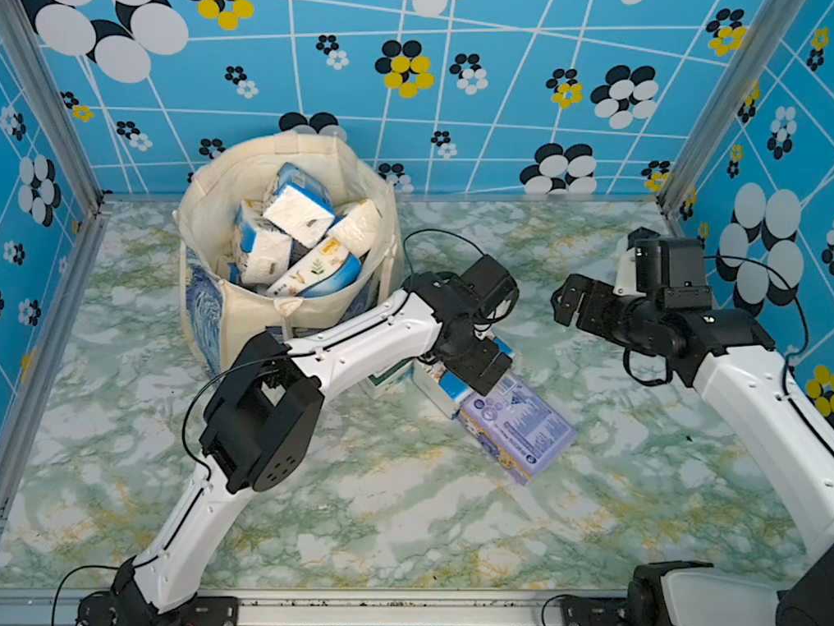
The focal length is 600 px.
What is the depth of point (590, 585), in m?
0.787
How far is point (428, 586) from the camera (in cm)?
78.7
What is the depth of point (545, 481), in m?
0.868
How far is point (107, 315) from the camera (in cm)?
105.6
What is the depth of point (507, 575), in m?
0.796
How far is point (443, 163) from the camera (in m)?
1.208
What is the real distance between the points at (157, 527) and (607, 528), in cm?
62.2
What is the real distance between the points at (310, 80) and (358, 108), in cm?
10.8
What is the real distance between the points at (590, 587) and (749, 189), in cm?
70.7
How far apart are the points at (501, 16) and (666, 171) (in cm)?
51.2
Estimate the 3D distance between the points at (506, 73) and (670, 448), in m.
0.659
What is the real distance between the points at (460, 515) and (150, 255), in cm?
70.6
